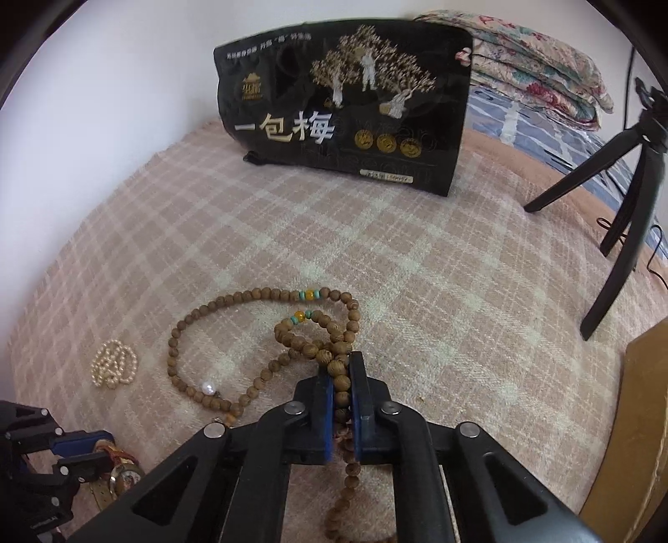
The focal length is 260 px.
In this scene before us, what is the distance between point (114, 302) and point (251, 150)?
0.205 meters

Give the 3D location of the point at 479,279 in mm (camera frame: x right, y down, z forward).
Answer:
(95, -7, 152)

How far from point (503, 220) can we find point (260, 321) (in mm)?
207

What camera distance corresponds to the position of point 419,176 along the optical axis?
0.190 meters

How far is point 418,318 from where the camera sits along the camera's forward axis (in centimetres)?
14.1

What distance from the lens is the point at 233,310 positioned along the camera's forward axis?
153mm

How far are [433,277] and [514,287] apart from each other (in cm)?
6.2

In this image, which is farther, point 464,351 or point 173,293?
point 173,293

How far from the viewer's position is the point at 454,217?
0.184 metres

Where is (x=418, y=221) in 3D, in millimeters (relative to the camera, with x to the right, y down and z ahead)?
(63, -52, 183)

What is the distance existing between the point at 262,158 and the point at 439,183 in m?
0.181

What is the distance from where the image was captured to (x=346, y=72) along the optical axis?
0.468 feet

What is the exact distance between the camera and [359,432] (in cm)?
7.1

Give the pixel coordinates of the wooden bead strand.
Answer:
(259,329)

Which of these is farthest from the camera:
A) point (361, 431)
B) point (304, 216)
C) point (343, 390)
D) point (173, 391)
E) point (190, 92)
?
point (190, 92)

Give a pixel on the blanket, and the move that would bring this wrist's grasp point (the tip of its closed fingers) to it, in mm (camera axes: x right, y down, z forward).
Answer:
(439,272), offset (66, -49, 28)

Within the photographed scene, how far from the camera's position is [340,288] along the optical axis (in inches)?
6.12

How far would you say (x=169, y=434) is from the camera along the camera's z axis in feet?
0.366

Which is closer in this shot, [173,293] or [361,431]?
[361,431]
